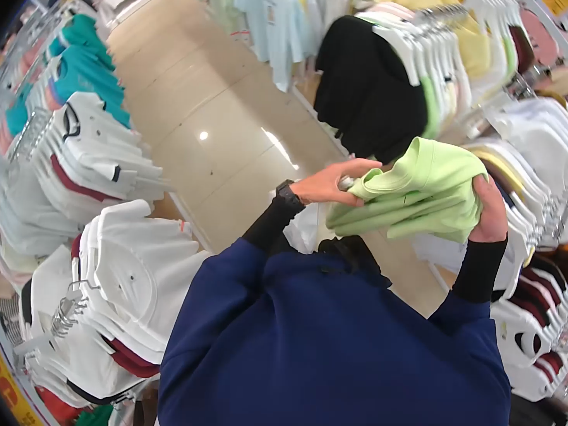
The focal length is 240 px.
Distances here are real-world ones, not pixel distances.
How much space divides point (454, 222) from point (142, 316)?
617 millimetres

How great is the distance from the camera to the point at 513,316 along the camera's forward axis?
475mm

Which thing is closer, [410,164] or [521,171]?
[410,164]

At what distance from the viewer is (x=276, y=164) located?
5.425 ft

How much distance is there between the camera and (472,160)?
0.179m

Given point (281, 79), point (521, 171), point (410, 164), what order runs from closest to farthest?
point (410, 164)
point (521, 171)
point (281, 79)

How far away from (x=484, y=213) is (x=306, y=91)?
4.145 ft

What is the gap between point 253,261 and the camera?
0.417 m

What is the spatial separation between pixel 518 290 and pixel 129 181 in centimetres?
139.7

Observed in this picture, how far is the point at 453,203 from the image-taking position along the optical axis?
19.6 centimetres

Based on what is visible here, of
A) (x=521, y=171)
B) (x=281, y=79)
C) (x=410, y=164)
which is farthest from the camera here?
(x=281, y=79)

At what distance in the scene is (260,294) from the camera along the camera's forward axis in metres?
0.381

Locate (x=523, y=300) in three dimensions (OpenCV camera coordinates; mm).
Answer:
(772, 295, 435)

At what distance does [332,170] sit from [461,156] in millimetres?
236

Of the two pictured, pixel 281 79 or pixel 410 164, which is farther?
pixel 281 79

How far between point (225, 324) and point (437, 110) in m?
0.623

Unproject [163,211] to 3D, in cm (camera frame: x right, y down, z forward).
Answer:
(-80.3, -1.0, 142.6)

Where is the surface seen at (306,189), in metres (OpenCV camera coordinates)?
(0.038, -0.039, 0.397)

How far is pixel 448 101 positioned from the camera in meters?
0.443

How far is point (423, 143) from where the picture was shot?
0.628 feet

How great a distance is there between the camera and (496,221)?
183mm

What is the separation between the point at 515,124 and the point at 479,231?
46.1 cm
